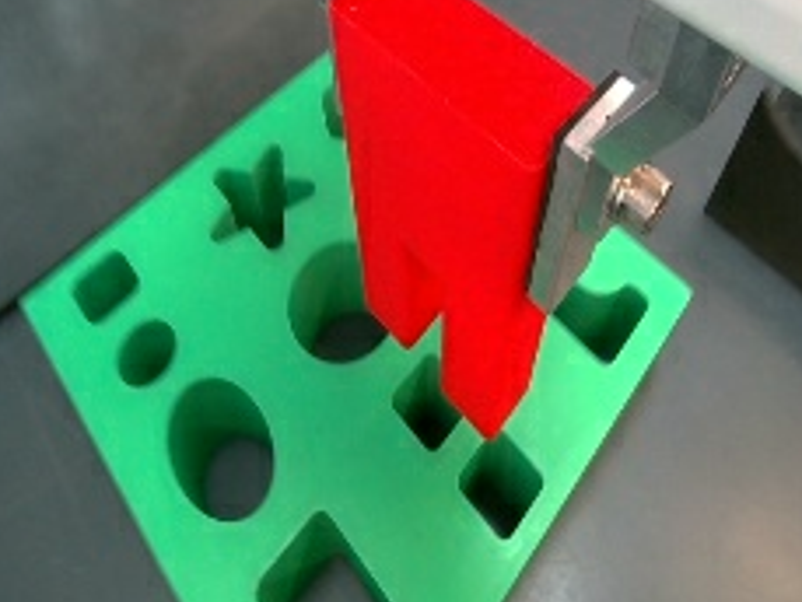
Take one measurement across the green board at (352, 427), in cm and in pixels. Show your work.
Actual size ≈ 23.9 cm
Opposite edges: (77, 256), (538, 543)
Size in the image = √((538 - 77)² + (543 - 256)²) = 543 px
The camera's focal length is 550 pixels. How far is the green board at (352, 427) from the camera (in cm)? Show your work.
Distance = focal length · actual size / size in the image = 550 · 23.9 / 543 = 24.2 cm
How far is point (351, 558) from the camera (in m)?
0.230
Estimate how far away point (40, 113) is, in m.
0.311
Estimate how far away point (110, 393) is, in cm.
23.7
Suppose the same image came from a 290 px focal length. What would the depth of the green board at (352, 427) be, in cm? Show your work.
Distance = focal length · actual size / size in the image = 290 · 23.9 / 543 = 12.8 cm
